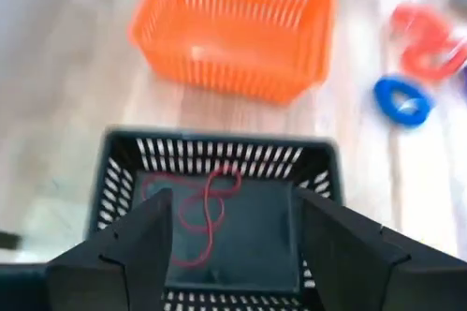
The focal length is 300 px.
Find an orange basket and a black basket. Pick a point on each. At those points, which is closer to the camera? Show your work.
Orange basket: pixel (232, 30), depth: about 30.6 cm
Black basket: pixel (255, 277), depth: about 21.8 cm
Compare the depths: 21.8 < 30.6
Closer to the camera: black basket
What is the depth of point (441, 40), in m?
0.303
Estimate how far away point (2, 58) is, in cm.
29.0
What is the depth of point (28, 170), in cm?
24.8
